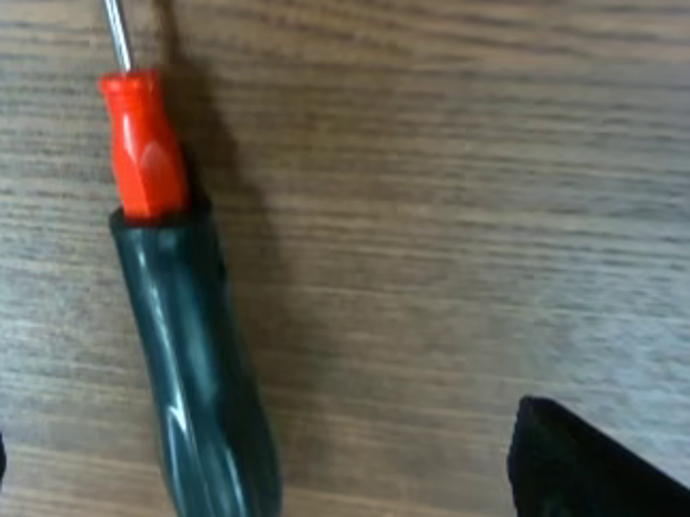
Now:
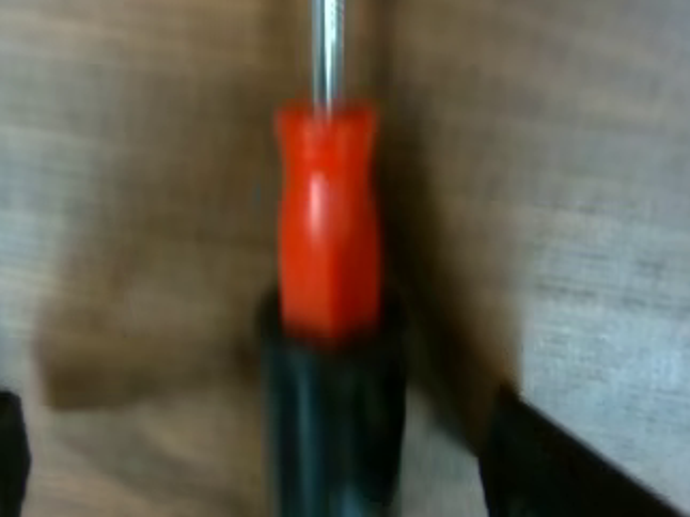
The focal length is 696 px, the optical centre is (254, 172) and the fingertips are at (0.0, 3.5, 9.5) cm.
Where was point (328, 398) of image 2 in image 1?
[161, 260]
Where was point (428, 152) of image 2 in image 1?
[217, 101]
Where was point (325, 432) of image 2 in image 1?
[164, 289]
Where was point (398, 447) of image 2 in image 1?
[222, 289]
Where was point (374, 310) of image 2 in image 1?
[181, 198]
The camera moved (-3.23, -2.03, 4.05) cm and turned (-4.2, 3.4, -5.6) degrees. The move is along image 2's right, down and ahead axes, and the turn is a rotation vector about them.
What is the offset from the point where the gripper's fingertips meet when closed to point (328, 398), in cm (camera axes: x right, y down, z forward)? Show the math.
Same point in image 1: (161, 260)
Lens distortion: small
Corrected for the turn = (161, 260) rotated by (4.2, -3.4, 5.6) degrees = (114, 198)
Disparity in x = 114 − 328 = -214 px
Pixels from centre = 114 − 254 = -140 px
Depth = (focal length × move right − pixels from centre × move ahead) / disparity = (696 × (-3.23) − (-140) × 4.05) / (-214) = (-2248.08 − (-567)) / (-214) = -1681.08 / (-214) = 7.9 cm
Right of the camera = (x − centre x) × depth / focal length = (328 − 254) × 7.9 / 696 = 0.8 cm
Down from the camera = (y − centre y) × depth / focal length = (398 − 172) × 7.9 / 696 = 2.6 cm
From the fingertips = (right, down, depth) − fingertips = (0.8, 2.6, 7.9) − (0.0, 3.5, 9.5) = (0.8, -0.9, -1.6) cm
Would the fingertips close on that exact spot? maybe
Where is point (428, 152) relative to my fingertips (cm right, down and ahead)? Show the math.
Same point in image 1: (217, 101)
Lens distortion: small
Corrected for the turn = (217, 101) rotated by (4.2, -3.4, 5.6) degrees = (185, 43)
Disparity in x = 185 − 428 = -243 px
Pixels from centre = 185 − 254 = -69 px
Depth = (focal length × move right − pixels from centre × move ahead) / disparity = (696 × (-3.23) − (-69) × 4.05) / (-243) = (-2248.08 − (-279.45)) / (-243) = -1968.63 / (-243) = 8.1 cm
Right of the camera = (x − centre x) × depth / focal length = (428 − 254) × 8.1 / 696 = 2.0 cm
Down from the camera = (y − centre y) × depth / focal length = (152 − 172) × 8.1 / 696 = -0.2 cm
From the fingertips = (right, down, depth) − fingertips = (2.0, -0.2, 8.1) − (0.0, 3.5, 9.5) = (2.0, -3.7, -1.4) cm
Would the fingertips close on that exact spot? no
